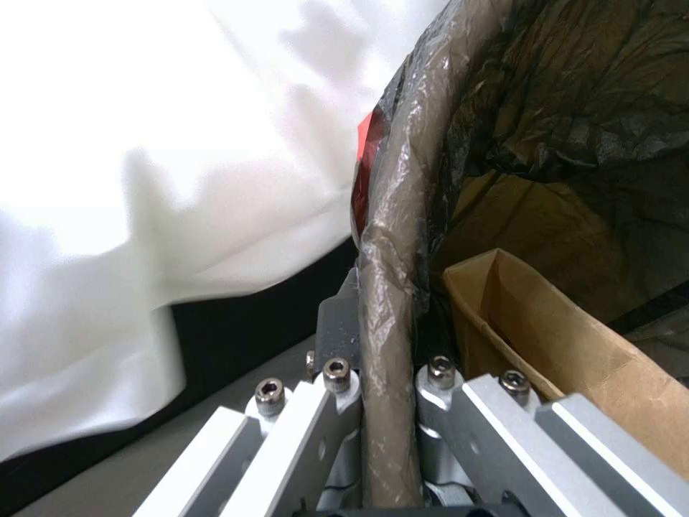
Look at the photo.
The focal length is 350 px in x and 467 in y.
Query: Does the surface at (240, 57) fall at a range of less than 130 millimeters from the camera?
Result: no
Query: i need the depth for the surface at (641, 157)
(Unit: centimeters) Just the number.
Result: 17.7
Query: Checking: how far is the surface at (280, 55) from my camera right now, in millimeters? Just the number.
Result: 247
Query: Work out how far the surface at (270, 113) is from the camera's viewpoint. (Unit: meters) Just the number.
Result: 0.260
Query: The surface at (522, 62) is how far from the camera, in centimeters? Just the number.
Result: 15.4
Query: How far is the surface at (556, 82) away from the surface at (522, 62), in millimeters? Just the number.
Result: 25
